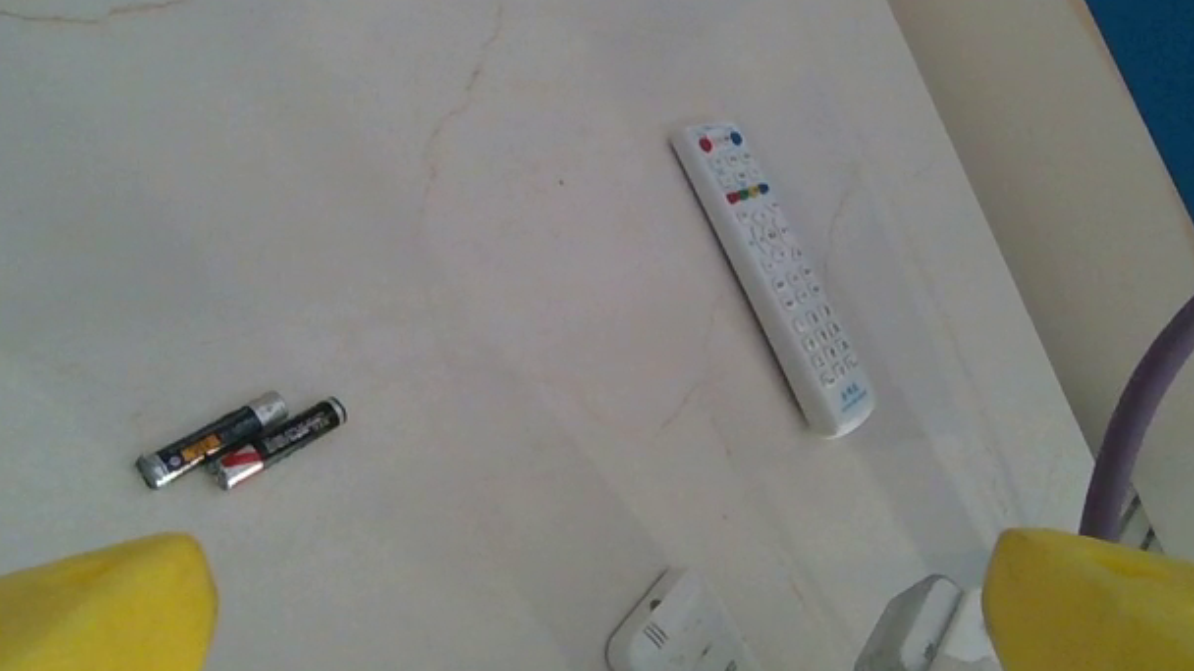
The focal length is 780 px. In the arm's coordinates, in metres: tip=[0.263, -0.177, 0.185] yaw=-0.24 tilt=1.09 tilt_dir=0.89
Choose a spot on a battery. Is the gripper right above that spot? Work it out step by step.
Battery: at (262, 412)
Spot straight below the gripper: (211, 638)
Gap right in the image ≈ 0.000 m
Gap up in the image ≈ 0.063 m
Image right, in the arm's axes = (cos(yaw), sin(yaw)) = (cos(-0.24), sin(-0.24)) = (0.971, -0.238)
Image up, in the arm's axes = (-sin(yaw), cos(yaw)) = (0.238, 0.971)
Move = gap right * image right + gap up * image up = 0.000 * (0.971, -0.238) + 0.063 * (0.238, 0.971) = (0.015, 0.061) m
Goal = tip + move = (0.263, -0.177) + (0.015, 0.061) = (0.278, -0.116) m
Distance to move = sqrt(0.015^2 + 0.061^2) = 0.063 m
Lined up (within 0.02 m)? 0.063 >= 0.02, so no
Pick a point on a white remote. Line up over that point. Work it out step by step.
White remote: at (815, 354)
Spot straight below the gripper: (211, 638)
Gap right in the image ≈ 0.264 m
Gap up in the image ≈ 0.142 m
Image right, in the arm's axes = (cos(yaw), sin(yaw)) = (cos(-0.24), sin(-0.24)) = (0.971, -0.238)
Image up, in the arm's axes = (-sin(yaw), cos(yaw)) = (0.238, 0.971)
Move = gap right * image right + gap up * image up = 0.264 * (0.971, -0.238) + 0.142 * (0.238, 0.971) = (0.290, 0.075) m
Goal = tip + move = (0.263, -0.177) + (0.290, 0.075) = (0.553, -0.102) m
Distance to move = sqrt(0.290^2 + 0.075^2) = 0.300 m
Lined up before the move (within 0.02 m)? 0.300 >= 0.02, so no
